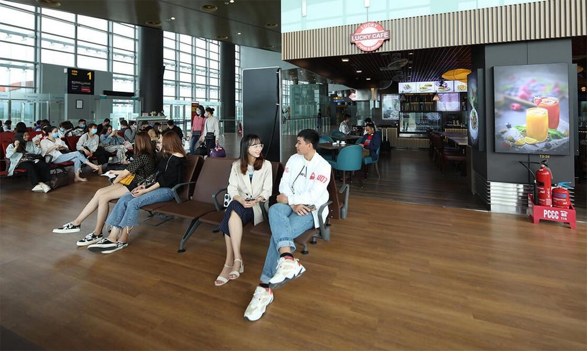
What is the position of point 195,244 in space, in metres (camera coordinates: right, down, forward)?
(-1.14, 0.81, 3.88)

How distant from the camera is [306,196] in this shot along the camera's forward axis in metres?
3.07

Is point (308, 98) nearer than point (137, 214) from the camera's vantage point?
No

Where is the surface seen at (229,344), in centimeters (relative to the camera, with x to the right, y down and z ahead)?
(-41, 107, 209)

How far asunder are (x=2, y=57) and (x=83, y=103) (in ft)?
13.7

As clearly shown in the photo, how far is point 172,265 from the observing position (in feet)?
10.8

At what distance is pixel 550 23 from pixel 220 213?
5196mm

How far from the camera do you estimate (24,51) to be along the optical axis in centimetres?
1614

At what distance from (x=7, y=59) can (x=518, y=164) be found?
2033 cm

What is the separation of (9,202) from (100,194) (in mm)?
3181

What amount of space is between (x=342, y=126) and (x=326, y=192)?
31.8ft

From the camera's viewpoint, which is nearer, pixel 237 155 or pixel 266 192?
pixel 266 192

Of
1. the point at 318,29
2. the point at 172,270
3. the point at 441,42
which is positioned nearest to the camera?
the point at 172,270

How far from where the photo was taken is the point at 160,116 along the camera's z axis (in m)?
16.5

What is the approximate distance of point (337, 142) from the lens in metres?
8.66

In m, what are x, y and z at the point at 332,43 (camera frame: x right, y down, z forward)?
(0.75, -2.57, 6.46)

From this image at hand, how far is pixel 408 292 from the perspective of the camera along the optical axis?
8.98 ft

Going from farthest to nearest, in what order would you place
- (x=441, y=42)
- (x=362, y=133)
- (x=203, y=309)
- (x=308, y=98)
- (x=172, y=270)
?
(x=362, y=133), (x=308, y=98), (x=441, y=42), (x=172, y=270), (x=203, y=309)

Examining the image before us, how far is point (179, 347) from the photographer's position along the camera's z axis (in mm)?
2066

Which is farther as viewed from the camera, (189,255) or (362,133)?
(362,133)

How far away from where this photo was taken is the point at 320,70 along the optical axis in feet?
31.7

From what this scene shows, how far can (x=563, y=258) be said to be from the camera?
3.42 m

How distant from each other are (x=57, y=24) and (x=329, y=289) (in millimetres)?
21315
